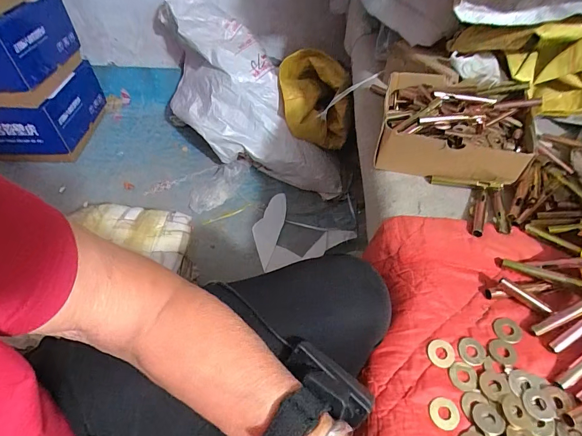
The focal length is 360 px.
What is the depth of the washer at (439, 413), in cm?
30.8
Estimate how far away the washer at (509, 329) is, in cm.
35.3
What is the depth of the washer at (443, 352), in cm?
33.7
